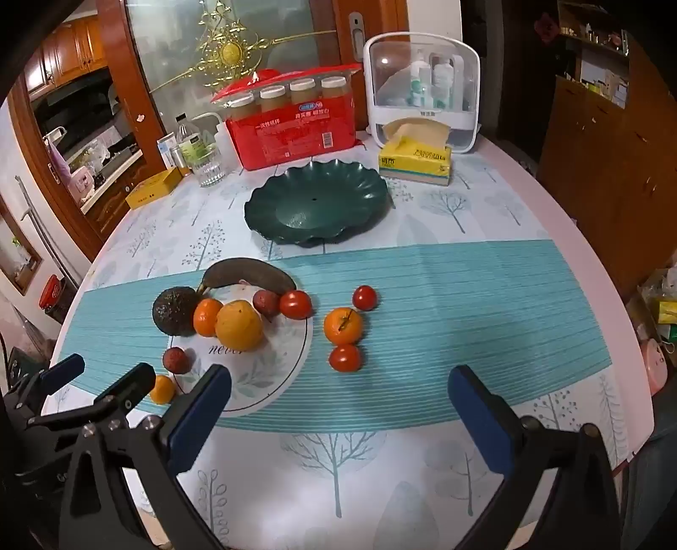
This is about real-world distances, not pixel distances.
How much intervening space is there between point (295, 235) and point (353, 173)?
0.185m

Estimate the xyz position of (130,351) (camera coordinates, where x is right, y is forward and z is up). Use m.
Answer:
(-0.317, 0.290, -0.092)

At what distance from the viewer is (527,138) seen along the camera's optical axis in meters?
1.990

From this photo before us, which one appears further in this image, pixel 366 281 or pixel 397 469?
pixel 366 281

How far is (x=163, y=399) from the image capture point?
22.8 cm

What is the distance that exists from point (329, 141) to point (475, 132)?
0.349 metres

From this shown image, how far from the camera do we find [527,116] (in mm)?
1840

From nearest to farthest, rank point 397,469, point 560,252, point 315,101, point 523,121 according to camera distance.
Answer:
point 397,469
point 560,252
point 315,101
point 523,121

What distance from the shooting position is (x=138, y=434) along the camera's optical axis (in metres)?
0.056

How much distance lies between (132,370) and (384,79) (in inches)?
25.84

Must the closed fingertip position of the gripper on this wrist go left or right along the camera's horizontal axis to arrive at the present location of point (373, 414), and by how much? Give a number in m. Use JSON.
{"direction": "right", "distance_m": 0.031}

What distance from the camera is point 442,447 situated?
0.192 metres

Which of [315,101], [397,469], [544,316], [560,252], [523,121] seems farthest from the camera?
[523,121]

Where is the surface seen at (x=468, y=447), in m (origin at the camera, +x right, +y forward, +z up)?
(0.120, 0.186, -0.146)

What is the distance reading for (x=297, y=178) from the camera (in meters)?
0.472

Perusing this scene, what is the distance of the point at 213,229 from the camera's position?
17.03 inches

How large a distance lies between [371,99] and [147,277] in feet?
1.899

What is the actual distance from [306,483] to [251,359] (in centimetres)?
14.6

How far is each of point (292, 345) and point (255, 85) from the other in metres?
0.525

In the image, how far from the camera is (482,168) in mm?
468

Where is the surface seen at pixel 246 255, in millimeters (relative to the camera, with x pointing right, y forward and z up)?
(-142, 374, 54)

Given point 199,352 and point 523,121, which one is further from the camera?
point 523,121

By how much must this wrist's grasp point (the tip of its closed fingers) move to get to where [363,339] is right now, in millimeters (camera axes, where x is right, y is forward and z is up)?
(24, 141, -15)

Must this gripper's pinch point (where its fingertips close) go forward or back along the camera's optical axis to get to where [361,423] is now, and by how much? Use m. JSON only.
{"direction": "forward", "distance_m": 0.089}

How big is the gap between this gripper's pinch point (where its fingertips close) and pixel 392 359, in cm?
13.8

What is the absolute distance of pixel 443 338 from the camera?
258 mm

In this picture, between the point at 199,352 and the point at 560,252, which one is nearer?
the point at 199,352
